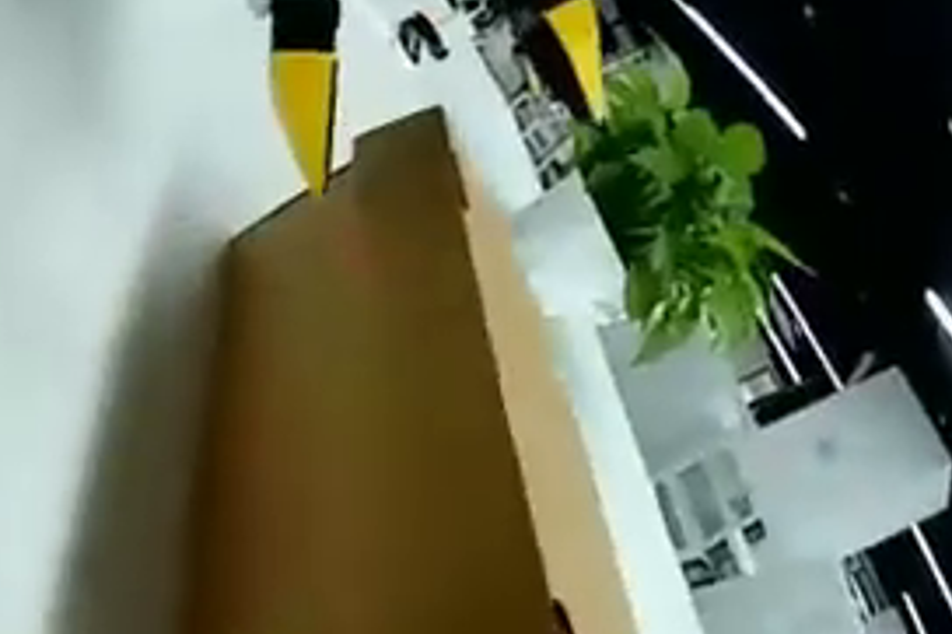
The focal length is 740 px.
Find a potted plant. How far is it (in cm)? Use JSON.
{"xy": [666, 173], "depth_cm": 77.8}
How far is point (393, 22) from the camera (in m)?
0.874
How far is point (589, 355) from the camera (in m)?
1.230
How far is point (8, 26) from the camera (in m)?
0.189
